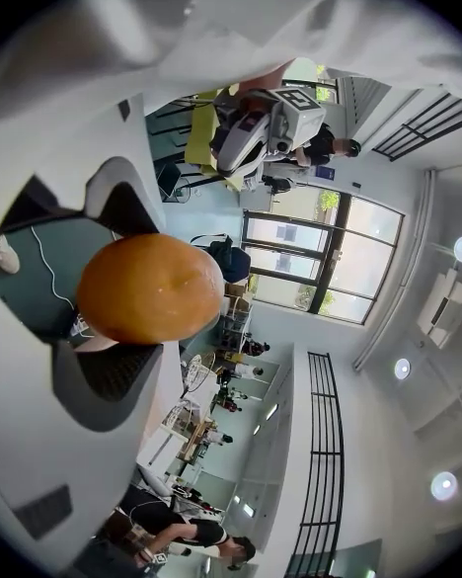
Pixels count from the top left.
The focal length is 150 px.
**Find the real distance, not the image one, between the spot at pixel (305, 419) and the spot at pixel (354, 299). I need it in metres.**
3.54 m

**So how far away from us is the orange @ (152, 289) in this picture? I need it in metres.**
0.08 m

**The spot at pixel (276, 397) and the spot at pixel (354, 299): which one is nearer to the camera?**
the spot at pixel (354, 299)

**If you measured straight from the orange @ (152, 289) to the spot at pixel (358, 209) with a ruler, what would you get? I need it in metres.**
4.77 m

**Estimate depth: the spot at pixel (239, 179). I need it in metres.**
1.08 m

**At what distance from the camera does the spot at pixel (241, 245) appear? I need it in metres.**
4.28 m

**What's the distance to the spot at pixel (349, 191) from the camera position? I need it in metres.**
2.59 m

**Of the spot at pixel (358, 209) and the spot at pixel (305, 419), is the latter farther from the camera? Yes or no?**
no

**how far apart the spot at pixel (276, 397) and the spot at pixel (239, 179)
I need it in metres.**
6.70 m

